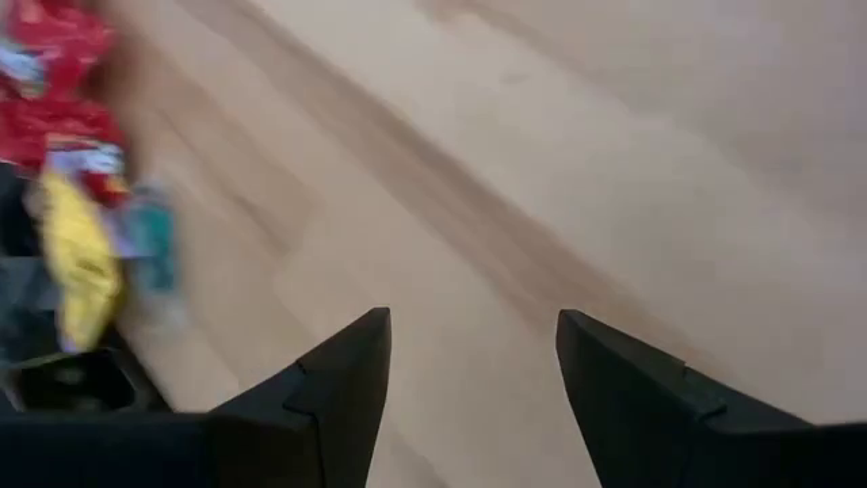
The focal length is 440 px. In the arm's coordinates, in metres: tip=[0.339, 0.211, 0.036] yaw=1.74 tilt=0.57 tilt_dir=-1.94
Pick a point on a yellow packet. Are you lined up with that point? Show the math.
Yellow packet: at (79, 250)
Going straight down, the gripper lands at: (524, 295)
Offset right in the image ≈ -0.204 m
Offset up in the image ≈ 0.009 m
Image right, in the arm's axes = (cos(yaw), sin(yaw)) = (cos(1.74), sin(1.74)) = (-0.168, 0.986)
Image up, in the arm's axes = (-sin(yaw), cos(yaw)) = (-0.986, -0.168)
Move = offset right × image right + offset up × image up = -0.204 × (-0.168, 0.986) + 0.009 × (-0.986, -0.168) = (0.025, -0.203) m
New position = tip + move = (0.339, 0.211) + (0.025, -0.203) = (0.364, 0.008) m
Distance to move = √(0.025² + (-0.203)²) = 0.205 m
Lined up (within 0.02 m)? 0.205 ≥ 0.02, so no
